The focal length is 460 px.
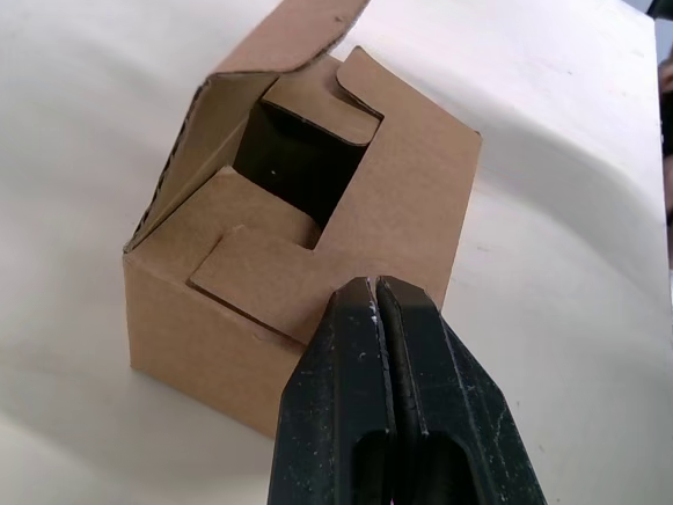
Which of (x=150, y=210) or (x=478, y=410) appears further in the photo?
(x=150, y=210)

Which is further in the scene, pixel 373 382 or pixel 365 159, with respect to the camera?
pixel 365 159

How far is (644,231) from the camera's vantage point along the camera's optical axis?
0.959 feet

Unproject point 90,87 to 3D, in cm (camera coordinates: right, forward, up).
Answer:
(-10.5, 19.2, 7.1)

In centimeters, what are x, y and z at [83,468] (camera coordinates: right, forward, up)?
(-6.3, 11.2, -5.4)

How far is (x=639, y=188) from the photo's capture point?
0.322m

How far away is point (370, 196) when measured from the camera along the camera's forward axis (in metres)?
0.121

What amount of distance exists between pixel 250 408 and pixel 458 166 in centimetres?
9.1

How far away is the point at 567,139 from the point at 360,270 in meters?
0.285

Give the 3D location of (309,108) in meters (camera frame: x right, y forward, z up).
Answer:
(-0.008, 0.131, 0.041)

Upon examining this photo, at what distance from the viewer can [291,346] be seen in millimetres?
92

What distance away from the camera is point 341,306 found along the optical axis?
77 millimetres

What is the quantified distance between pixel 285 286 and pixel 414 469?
0.158 feet

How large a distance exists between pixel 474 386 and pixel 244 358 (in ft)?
0.179

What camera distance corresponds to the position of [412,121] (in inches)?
5.53

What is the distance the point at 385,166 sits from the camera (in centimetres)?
12.8

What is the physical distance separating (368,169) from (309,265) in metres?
0.038

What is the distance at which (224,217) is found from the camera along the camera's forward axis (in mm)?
103

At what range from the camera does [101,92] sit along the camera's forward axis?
0.632 ft

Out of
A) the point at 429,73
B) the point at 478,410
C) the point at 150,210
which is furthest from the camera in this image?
the point at 429,73

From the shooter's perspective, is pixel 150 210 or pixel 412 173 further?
pixel 412 173

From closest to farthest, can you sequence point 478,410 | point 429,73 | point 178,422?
1. point 478,410
2. point 178,422
3. point 429,73
